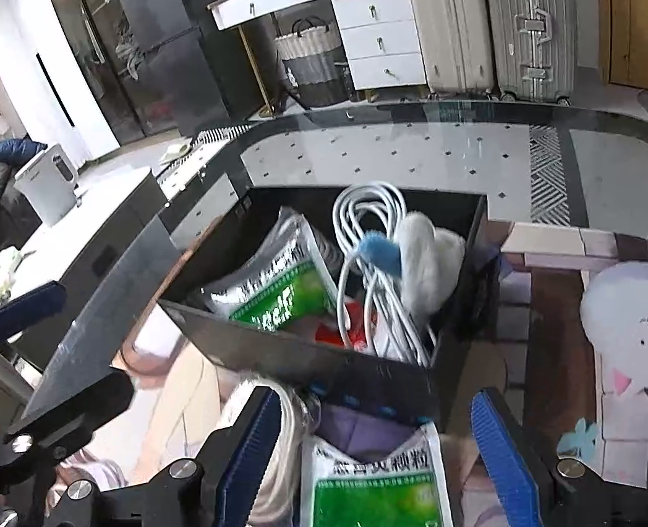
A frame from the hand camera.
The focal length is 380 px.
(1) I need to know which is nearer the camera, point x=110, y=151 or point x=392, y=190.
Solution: Between point x=110, y=151 and point x=392, y=190, the one closer to the camera is point x=392, y=190.
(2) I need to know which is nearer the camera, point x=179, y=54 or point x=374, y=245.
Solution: Between point x=179, y=54 and point x=374, y=245, the one closer to the camera is point x=374, y=245.
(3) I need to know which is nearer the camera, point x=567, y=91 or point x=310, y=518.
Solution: Between point x=567, y=91 and point x=310, y=518, the one closer to the camera is point x=310, y=518.
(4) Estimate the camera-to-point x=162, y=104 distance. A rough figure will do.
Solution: Point x=162, y=104 appears at a camera distance of 222 cm.
